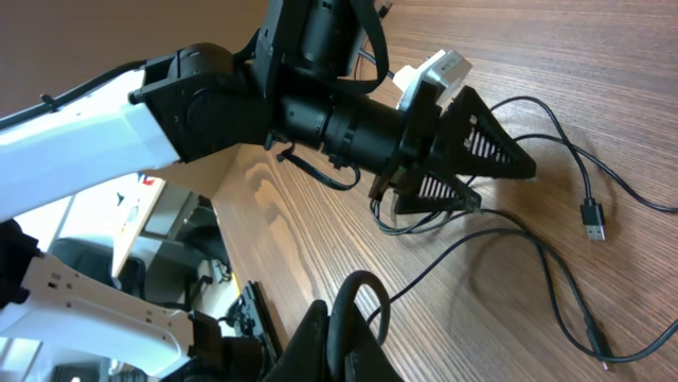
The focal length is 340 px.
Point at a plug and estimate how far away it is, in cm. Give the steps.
Pixel: (591, 208)
Opposite edges: (590, 199), (595, 239)
Apparent size = sqrt((595 - 590)**2 + (239 - 199)**2) = 40 px
True size ~ 3.3 cm
Distance from the camera = focal length * true size / apparent size = 340 * 3.3 / 40 = 28.1 cm
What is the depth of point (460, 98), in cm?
24.1
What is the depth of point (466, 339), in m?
0.328
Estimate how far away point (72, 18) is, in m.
0.651
